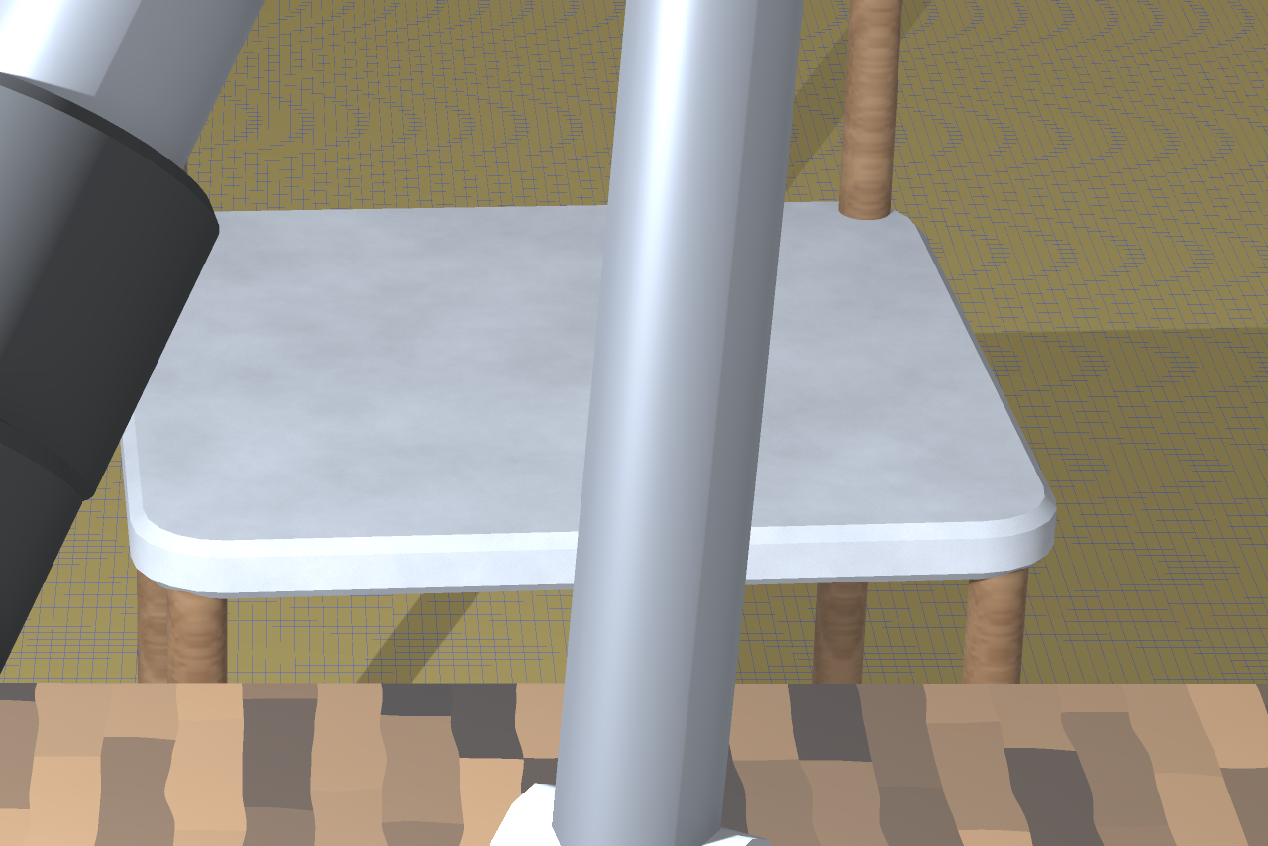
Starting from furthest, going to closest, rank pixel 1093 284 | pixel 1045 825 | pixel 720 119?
pixel 1093 284, pixel 1045 825, pixel 720 119

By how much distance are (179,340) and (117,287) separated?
1648mm

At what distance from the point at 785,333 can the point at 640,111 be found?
1.336m

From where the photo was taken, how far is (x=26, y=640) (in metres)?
3.182

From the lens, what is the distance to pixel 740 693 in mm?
1783

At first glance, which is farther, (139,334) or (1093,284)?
(1093,284)

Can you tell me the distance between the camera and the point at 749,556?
2298mm

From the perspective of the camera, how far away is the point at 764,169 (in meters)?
1.181

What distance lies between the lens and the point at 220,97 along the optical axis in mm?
4108

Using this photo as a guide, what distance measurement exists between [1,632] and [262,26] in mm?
3494

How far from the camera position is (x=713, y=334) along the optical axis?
1.188 metres

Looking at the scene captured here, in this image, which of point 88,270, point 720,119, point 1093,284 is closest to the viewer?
point 88,270

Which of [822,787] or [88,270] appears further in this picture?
[822,787]

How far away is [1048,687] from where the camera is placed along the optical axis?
1796mm

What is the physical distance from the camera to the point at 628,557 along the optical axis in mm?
1206

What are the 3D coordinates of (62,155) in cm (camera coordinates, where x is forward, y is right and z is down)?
(82.9, -9.6, -4.5)

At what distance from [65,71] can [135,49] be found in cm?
1.3

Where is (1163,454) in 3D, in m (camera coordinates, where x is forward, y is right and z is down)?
(3.513, 0.378, 0.022)

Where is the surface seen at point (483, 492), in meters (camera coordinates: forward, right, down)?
(2.323, -0.071, 0.033)

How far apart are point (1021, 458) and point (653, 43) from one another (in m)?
1.228

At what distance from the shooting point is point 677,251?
1.181 metres

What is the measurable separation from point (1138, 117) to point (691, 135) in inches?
118.22

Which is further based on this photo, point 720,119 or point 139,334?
point 720,119
